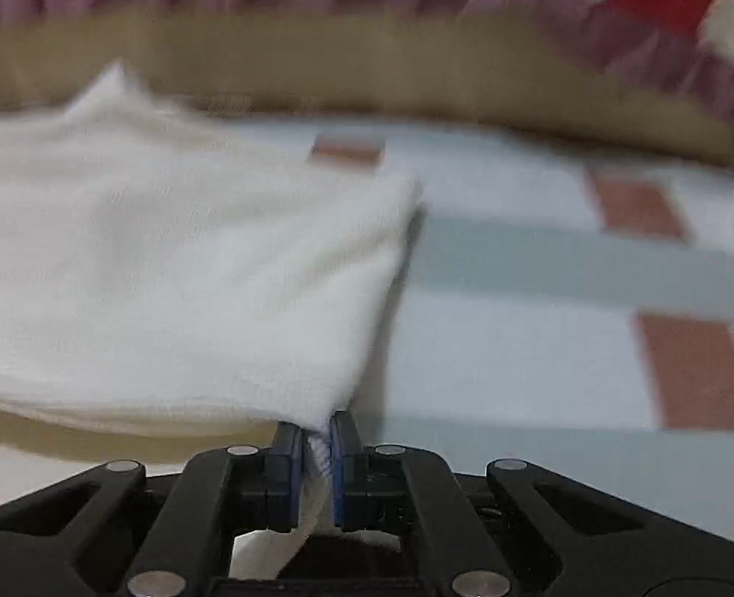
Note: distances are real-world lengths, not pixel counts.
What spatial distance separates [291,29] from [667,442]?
34.3cm

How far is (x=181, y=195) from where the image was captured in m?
0.284

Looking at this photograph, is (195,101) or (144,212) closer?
(144,212)

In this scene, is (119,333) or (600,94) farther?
(600,94)

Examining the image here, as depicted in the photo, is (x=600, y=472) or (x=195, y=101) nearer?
(x=600, y=472)

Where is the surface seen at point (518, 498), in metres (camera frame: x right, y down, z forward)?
(0.024, 0.031, 0.080)

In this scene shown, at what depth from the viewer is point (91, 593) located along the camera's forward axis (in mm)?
50

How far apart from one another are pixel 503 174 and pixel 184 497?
308 millimetres

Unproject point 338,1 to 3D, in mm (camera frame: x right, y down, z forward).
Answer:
(-16, -198, 331)

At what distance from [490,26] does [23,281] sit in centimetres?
33.1

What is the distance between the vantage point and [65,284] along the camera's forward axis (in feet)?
0.768

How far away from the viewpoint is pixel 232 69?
0.378m

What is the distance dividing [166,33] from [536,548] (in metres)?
0.406

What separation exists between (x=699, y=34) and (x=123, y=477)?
1.366ft

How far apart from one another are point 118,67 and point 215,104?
83 mm

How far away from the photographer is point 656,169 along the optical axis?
0.359m

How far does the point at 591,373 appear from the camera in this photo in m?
0.233

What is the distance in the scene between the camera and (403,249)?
0.936 feet

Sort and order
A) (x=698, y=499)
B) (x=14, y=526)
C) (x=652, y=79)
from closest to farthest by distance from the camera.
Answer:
(x=14, y=526), (x=698, y=499), (x=652, y=79)

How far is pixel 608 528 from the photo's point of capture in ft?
0.245

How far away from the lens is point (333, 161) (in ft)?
1.119

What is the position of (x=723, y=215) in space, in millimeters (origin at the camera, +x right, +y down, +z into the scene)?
(252, -58, 326)

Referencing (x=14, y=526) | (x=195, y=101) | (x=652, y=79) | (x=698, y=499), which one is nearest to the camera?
(x=14, y=526)
